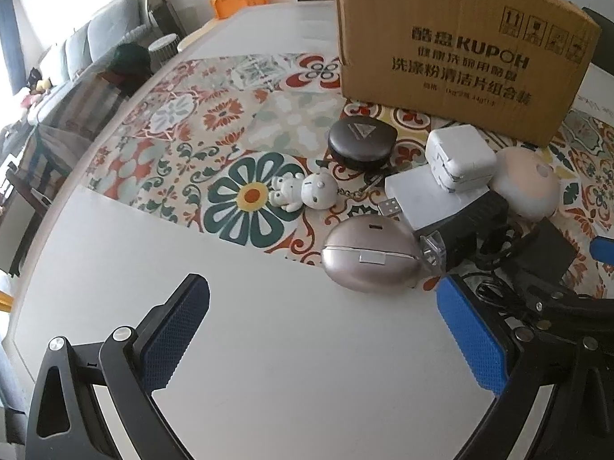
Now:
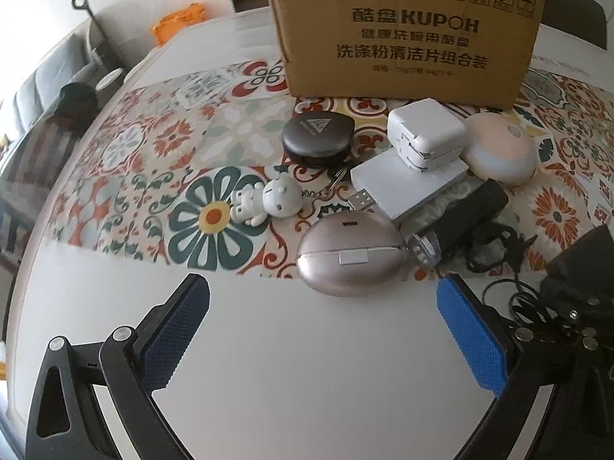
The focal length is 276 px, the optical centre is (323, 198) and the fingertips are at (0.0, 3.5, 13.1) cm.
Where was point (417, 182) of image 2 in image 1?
[443, 201]
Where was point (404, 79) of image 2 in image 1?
[451, 100]
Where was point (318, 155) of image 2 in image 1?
[359, 158]
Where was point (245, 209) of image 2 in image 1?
[283, 195]
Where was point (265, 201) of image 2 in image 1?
[303, 192]
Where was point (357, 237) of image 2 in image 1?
[380, 240]
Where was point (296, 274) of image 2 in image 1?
[319, 262]
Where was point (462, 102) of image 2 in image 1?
[501, 132]
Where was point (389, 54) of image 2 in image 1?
[440, 74]
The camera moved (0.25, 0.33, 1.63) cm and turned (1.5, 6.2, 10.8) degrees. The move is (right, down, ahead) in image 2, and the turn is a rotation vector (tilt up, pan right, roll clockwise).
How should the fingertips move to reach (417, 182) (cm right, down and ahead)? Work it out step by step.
In image 1: (443, 201)
Lens distortion: small
With the camera's turn undone = (443, 201) rotated by (-1.5, -6.2, -10.8) degrees = (408, 189)
Shift in x = 408 - 417 = -9 px, too small to triangulate
Estimated depth ≈ 17.6 cm
Right of the camera ≈ 6.3 cm
Down from the camera ≈ -1.0 cm
Offset = (right, down, depth) - fingertips = (6.3, -1.0, 17.6) - (0.0, 3.5, 13.1) = (6.3, -4.5, 4.5) cm
If I closed now, would that point be between the fingertips? no
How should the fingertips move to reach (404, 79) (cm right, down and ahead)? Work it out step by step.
In image 1: (451, 100)
Lens distortion: too large to triangulate
Estimated depth ≈ 22.5 cm
Right of the camera ≈ 7.4 cm
Down from the camera ≈ -10.7 cm
Offset = (right, down, depth) - fingertips = (7.4, -10.7, 22.5) - (0.0, 3.5, 13.1) = (7.4, -14.2, 9.4) cm
If I closed now, would that point be between the fingertips? no
